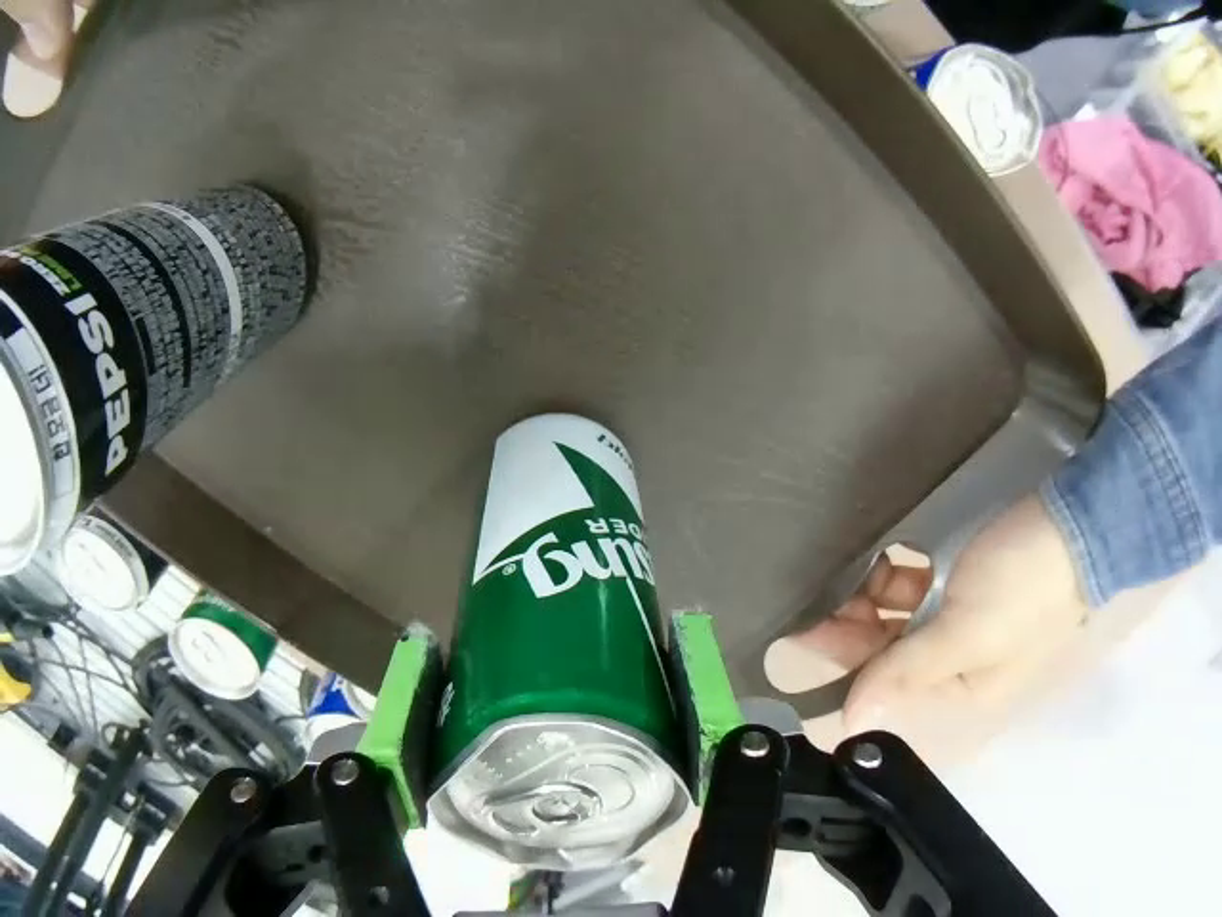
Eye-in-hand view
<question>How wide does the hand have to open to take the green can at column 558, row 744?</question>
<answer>4 centimeters</answer>
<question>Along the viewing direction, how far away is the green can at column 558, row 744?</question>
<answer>11 centimeters</answer>
